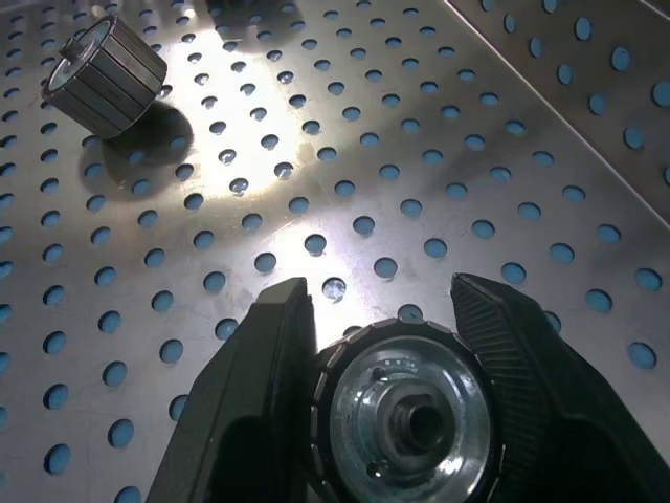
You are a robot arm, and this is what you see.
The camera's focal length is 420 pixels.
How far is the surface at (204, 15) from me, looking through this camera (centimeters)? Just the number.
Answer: 19
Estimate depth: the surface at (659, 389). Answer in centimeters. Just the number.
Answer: 9
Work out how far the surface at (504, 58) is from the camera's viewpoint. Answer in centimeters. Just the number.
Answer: 15
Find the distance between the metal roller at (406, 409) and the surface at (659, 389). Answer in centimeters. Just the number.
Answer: 6
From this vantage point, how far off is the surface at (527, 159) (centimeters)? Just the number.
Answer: 13
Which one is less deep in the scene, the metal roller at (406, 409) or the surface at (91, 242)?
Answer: metal roller at (406, 409)
